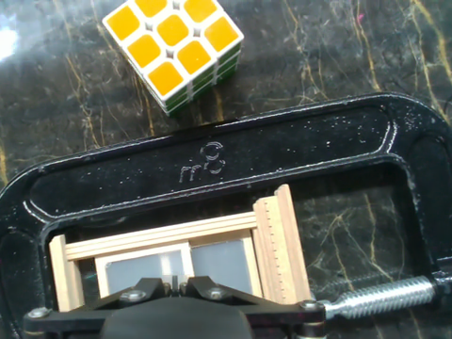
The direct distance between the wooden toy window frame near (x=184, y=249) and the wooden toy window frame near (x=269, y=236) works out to 0.052 m.
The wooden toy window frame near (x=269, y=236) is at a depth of 0.250 m.
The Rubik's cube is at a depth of 0.222 m.
